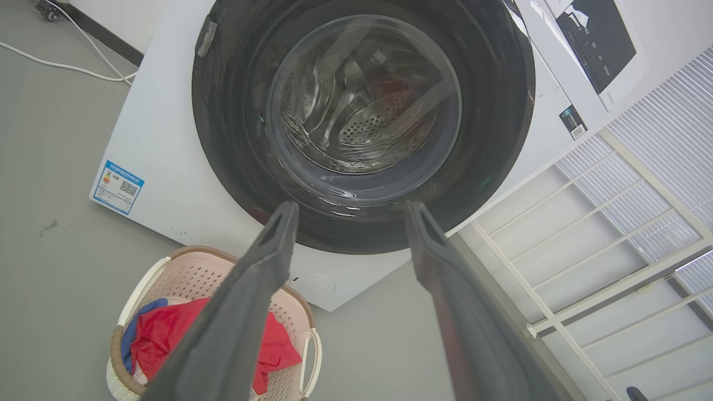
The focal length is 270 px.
Q: please estimate depth for the door at x=234, y=138
I need it in meters.
A: roughly 0.419 m
Q: Range to the point at x=454, y=55 in meters?
A: roughly 0.366 m
Q: Could you tell me how far apart the point at x=50, y=229 and the door at x=234, y=138 really are in meters?
A: roughly 0.389 m
Q: Would the point at x=584, y=273 be more than 4 m from the camera in this shot?
A: no
Q: Depth check: which is nearer the camera, the point at x=580, y=330 or the point at x=389, y=282?
A: the point at x=389, y=282
Q: What's the distance from my viewpoint to the point at x=53, y=53 in meters?
A: roughly 0.700 m
Q: Estimate depth: the point at x=357, y=24. I need it in meters.
A: roughly 0.367 m
